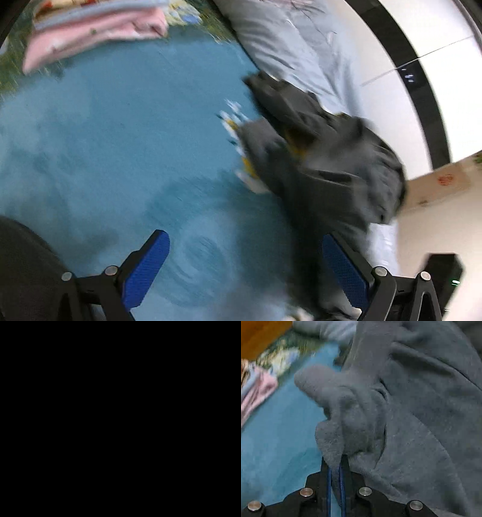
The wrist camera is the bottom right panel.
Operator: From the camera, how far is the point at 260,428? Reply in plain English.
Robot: From where the picture was taken, the point at 260,428 is about 16.2 in away.
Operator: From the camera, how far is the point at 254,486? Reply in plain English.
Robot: From where the picture was taken, the point at 254,486 is about 11.7 in away.
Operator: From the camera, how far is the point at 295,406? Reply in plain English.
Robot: From where the picture was taken, the point at 295,406 is about 16.5 in away.
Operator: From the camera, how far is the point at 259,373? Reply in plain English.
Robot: From where the picture was taken, the point at 259,373 is about 18.0 in away.
